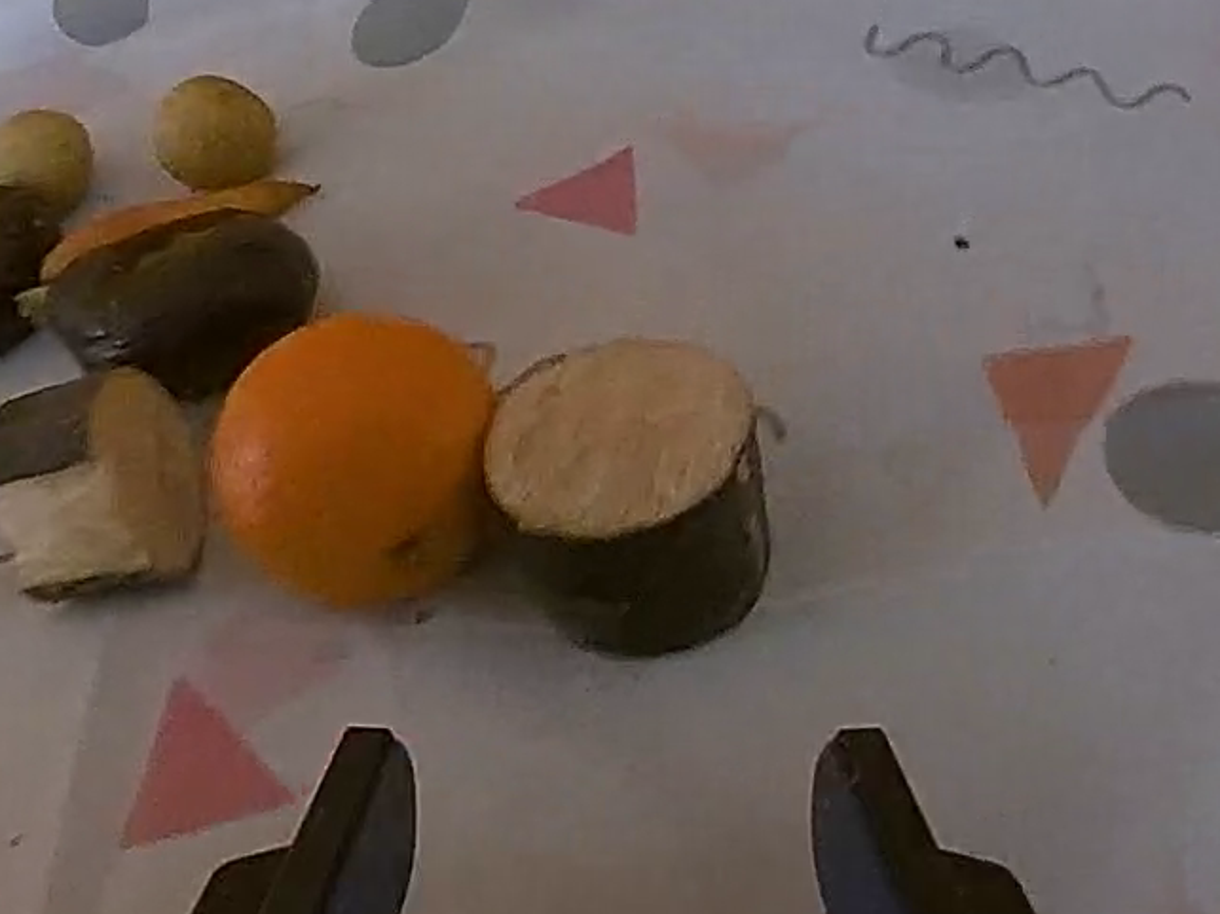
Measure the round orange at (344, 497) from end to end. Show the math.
Actual size ≈ 4.0 cm
Edges: (334, 605), (362, 313)
Size in pixels = √((362 − 334)² + (605 − 313)²) = 293 px
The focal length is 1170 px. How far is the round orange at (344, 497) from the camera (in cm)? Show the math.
Depth = focal length × actual size ÷ size in pixels = 1170 × 4.0 ÷ 293 = 16.0 cm
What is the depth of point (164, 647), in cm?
16.7
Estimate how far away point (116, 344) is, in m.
0.183
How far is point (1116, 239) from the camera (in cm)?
18.6
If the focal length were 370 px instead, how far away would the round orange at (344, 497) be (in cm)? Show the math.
Depth = focal length × actual size ÷ size in pixels = 370 × 4.0 ÷ 293 = 5.1 cm
